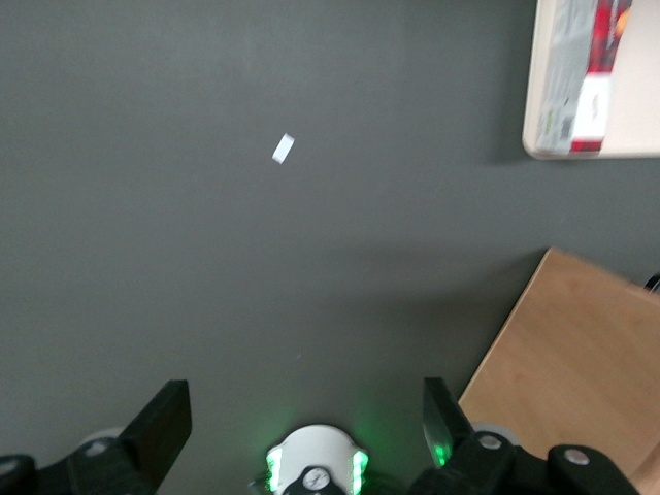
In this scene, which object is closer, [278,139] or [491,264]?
[278,139]

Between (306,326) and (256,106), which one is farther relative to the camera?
(306,326)

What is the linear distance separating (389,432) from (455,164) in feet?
1.63

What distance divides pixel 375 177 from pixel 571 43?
0.978 ft

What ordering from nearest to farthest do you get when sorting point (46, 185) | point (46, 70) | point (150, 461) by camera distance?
point (150, 461)
point (46, 70)
point (46, 185)

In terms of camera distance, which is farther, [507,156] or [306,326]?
[306,326]

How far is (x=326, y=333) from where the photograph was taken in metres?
0.69

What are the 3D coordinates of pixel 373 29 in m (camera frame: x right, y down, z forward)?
(0.057, -0.309, 0.550)

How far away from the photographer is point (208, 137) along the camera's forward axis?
23.23 inches

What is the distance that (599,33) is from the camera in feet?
1.49

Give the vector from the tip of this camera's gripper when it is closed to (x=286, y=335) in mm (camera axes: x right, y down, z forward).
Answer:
(-68, 89, 523)

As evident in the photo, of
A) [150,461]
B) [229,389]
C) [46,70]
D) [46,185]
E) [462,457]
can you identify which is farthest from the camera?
[229,389]

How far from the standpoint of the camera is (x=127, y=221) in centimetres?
62.7

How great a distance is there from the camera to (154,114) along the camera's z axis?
580 mm

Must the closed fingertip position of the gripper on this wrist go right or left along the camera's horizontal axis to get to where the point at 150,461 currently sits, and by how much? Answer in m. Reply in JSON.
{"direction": "left", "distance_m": 0.042}

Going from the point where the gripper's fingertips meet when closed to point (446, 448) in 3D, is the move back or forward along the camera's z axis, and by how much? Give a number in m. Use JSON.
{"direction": "back", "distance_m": 0.048}

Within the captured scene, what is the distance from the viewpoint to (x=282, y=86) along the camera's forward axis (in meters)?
0.57

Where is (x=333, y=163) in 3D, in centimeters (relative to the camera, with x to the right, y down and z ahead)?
(0.1, -13.5, 60.2)

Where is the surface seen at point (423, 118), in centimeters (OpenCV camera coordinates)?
(13.2, -19.7, 58.3)

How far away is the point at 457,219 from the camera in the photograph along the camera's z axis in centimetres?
62.6

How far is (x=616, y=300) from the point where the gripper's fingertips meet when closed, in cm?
46.4

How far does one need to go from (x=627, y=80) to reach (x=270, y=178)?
21.08 inches

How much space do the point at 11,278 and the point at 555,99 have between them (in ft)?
2.87

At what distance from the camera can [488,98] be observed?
0.58 meters

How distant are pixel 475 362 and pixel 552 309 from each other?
0.18 m

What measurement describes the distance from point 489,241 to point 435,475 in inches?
23.68

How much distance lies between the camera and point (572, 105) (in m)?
0.49
